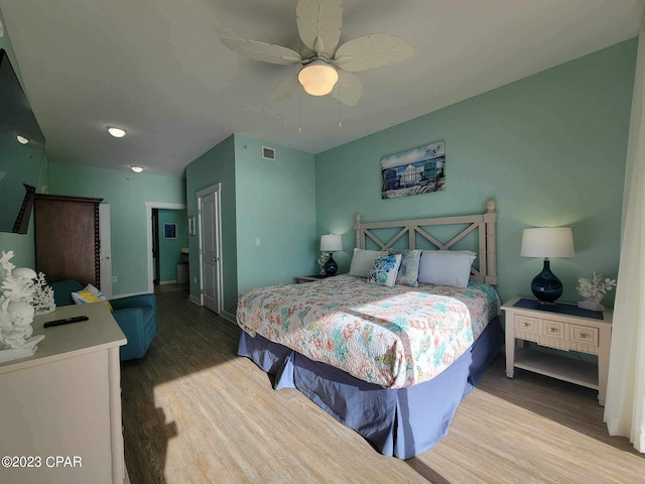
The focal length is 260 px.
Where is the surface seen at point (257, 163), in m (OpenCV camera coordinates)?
(-1.00, -1.21, 4.04)

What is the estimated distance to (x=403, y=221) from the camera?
356 cm

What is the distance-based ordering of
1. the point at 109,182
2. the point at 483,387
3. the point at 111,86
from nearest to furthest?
the point at 483,387 → the point at 111,86 → the point at 109,182

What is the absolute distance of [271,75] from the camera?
95.9 inches

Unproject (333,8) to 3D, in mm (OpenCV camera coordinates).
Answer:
(57, -1249, 1400)

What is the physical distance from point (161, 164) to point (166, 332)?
342 cm

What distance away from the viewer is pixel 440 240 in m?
3.26

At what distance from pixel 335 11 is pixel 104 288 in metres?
5.84

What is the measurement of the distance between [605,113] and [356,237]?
9.44 ft

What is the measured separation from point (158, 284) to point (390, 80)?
7856mm

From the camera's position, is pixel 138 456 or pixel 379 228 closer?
pixel 138 456

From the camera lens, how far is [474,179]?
9.75 feet

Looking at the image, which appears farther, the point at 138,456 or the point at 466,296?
the point at 466,296

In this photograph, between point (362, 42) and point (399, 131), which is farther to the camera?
point (399, 131)

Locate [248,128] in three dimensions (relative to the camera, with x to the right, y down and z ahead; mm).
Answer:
(-1032, -1580, 3646)

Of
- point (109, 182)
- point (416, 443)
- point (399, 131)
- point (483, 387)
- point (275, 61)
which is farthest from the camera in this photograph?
point (109, 182)

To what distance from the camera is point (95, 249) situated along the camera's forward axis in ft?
10.8

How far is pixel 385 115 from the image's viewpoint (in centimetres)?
333

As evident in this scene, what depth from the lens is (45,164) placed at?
4562 millimetres

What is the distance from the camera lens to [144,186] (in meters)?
5.86

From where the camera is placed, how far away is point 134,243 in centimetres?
576

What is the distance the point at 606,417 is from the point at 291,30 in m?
3.37

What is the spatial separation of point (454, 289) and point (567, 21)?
2.25 meters
